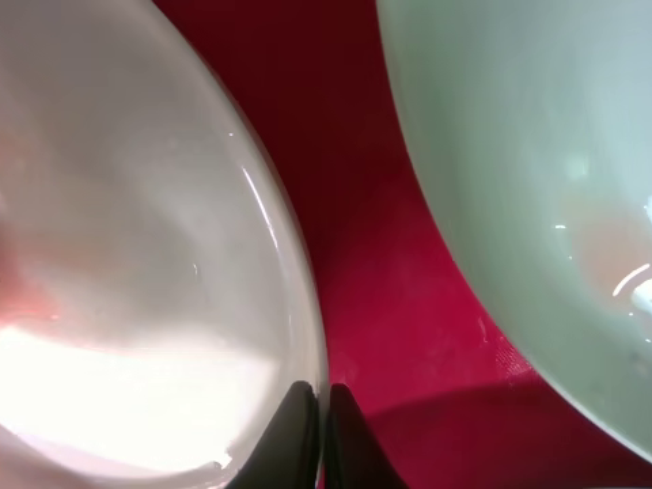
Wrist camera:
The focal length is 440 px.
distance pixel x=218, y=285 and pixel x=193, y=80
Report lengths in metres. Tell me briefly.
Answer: The distance is about 0.047 meters.
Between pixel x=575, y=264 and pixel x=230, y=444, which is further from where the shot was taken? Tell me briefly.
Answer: That's pixel x=230, y=444.
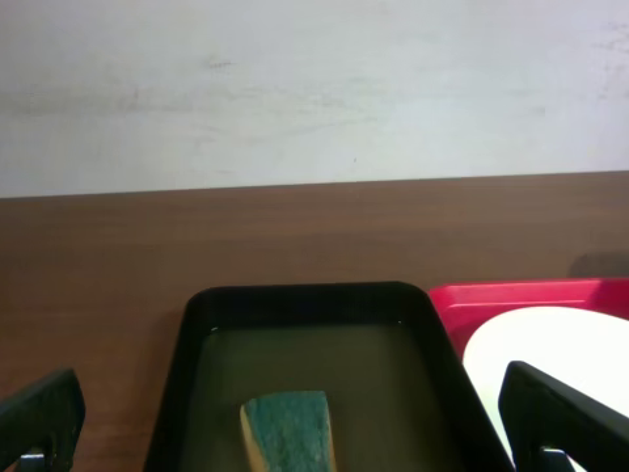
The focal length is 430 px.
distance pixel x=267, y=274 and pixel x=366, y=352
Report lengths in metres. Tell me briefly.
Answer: The distance is about 0.140 meters.
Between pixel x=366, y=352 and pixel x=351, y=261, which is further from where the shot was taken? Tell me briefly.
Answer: That's pixel x=351, y=261.
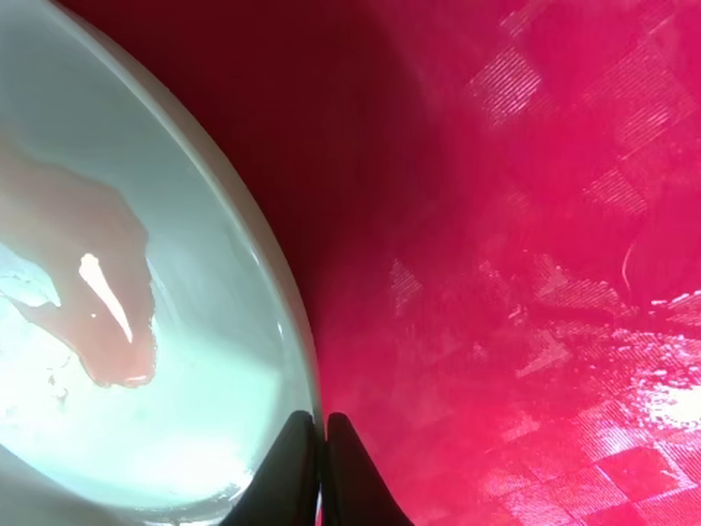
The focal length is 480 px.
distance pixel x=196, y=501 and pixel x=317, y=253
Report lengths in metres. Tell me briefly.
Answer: The distance is about 0.096 meters.
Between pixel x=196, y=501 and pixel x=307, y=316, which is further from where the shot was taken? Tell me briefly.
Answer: That's pixel x=196, y=501.
